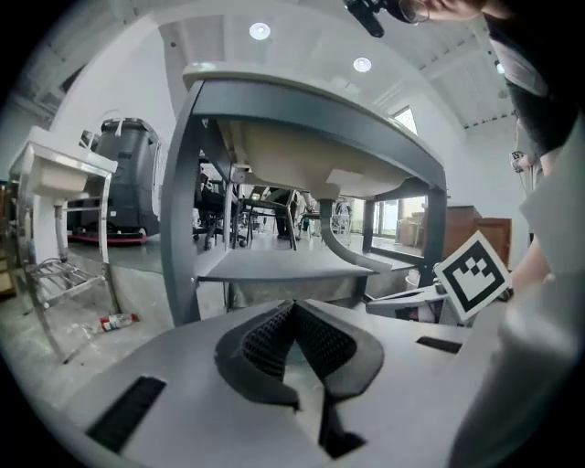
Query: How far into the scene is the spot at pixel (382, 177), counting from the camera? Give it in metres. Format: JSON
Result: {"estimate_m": 0.308}
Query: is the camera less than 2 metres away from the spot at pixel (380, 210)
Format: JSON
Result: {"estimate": false}
